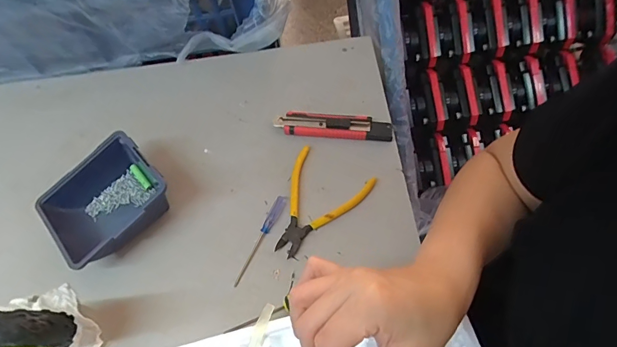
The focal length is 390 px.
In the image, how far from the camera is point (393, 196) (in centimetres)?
50.8

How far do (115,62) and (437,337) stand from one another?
2.174 ft

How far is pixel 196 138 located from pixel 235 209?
135mm

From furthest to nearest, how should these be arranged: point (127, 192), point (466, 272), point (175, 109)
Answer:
1. point (175, 109)
2. point (127, 192)
3. point (466, 272)

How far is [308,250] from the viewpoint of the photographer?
1.575 feet

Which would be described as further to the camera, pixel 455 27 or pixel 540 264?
pixel 455 27

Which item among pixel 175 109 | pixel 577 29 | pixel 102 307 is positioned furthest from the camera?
pixel 577 29

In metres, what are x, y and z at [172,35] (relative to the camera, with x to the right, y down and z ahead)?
(-0.218, -0.221, 0.625)

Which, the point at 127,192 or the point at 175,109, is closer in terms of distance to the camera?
the point at 127,192

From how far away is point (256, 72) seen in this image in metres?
0.640

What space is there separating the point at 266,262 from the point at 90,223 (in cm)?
24.4

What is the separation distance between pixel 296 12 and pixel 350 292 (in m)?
1.591

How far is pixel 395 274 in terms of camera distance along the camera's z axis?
270 millimetres

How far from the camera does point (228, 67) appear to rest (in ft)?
2.073

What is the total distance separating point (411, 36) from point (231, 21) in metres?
0.425

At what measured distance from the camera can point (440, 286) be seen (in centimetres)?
27.4

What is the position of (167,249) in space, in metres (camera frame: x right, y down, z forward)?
(-0.180, 0.096, 0.500)

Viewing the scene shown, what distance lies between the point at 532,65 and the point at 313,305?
865 millimetres

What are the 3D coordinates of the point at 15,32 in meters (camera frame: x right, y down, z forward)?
(-0.450, -0.217, 0.603)

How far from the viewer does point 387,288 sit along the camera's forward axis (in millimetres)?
250

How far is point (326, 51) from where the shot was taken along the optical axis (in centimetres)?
62.9

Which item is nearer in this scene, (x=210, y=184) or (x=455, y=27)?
(x=210, y=184)

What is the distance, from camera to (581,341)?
35.2 centimetres
